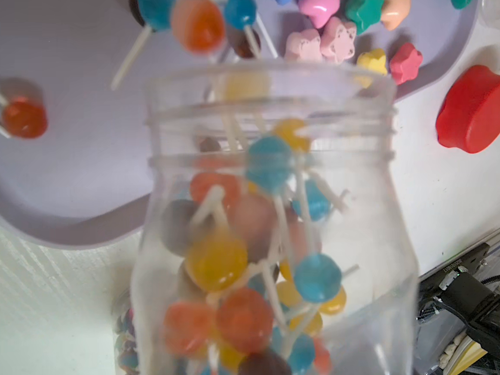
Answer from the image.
With pixel x growing to the right, is the gripper's x-coordinate smaller or larger than the red lid's in the camera image? Answer: smaller
When packing items in order from the camera's right side to its left side, would the gripper be packed after the red lid? Answer: yes
